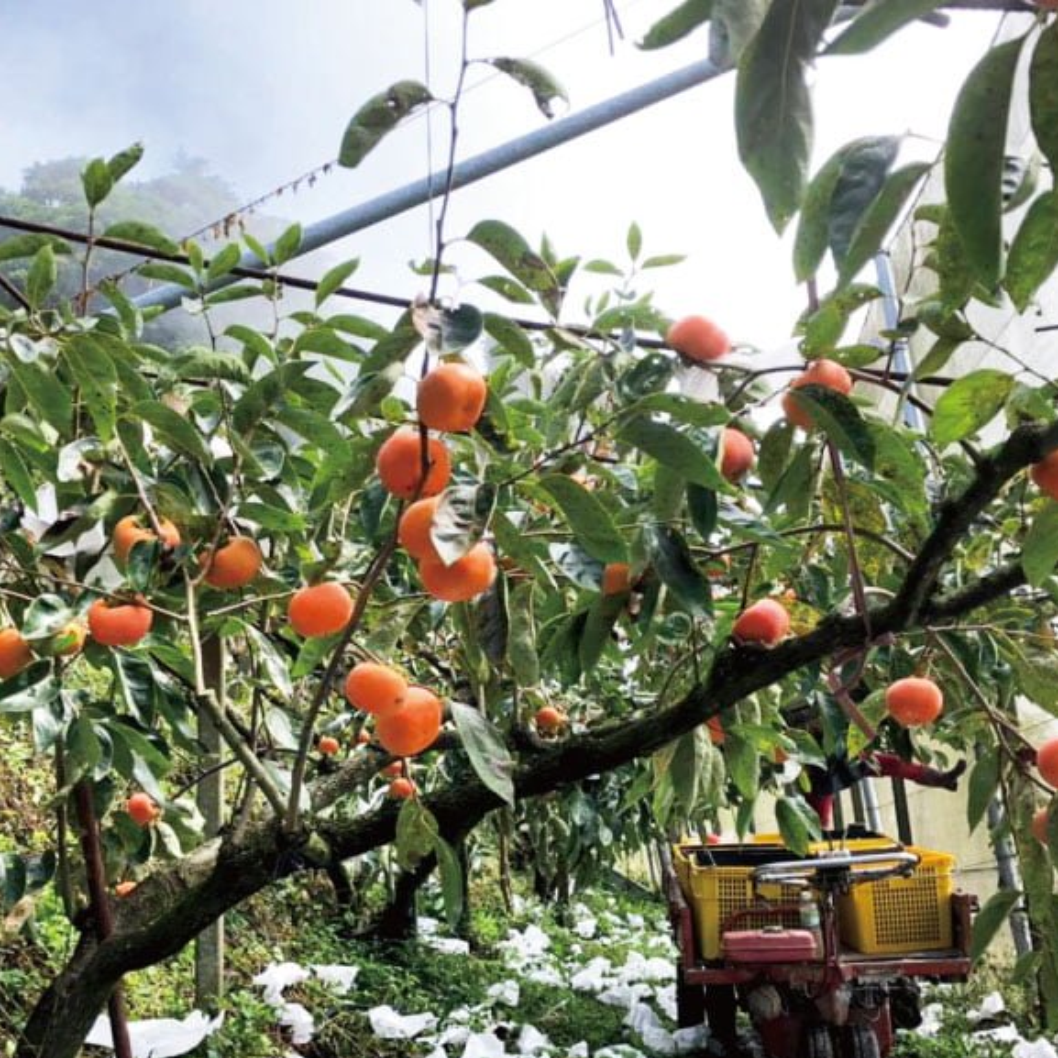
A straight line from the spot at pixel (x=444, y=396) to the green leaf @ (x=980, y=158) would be 48.8 cm long.
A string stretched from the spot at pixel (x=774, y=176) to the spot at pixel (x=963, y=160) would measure 15.8 cm.
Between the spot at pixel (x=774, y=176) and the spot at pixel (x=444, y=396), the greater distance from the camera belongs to the spot at pixel (x=444, y=396).
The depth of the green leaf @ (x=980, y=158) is 91.9 cm.
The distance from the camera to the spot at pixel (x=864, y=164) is 100.2 cm.
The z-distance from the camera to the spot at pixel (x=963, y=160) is 92.0 cm.
